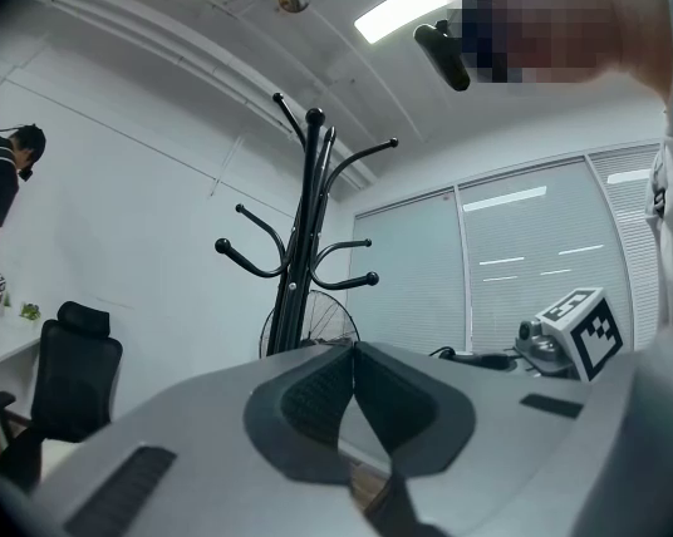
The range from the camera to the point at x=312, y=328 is 1.17 m.
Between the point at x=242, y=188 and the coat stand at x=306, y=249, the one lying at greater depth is the point at x=242, y=188.
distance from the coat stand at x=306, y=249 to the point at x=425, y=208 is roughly 1.50 m
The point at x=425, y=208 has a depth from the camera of 1.48 m.
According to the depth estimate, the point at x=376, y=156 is 2.06 m from the camera.
